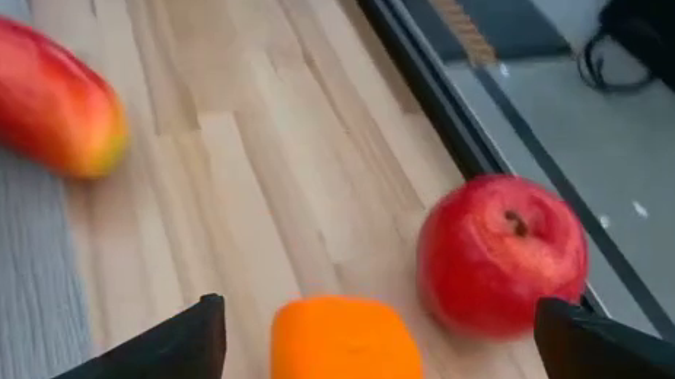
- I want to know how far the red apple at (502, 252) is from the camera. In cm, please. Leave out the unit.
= 20.2
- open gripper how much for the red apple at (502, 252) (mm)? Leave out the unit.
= 75
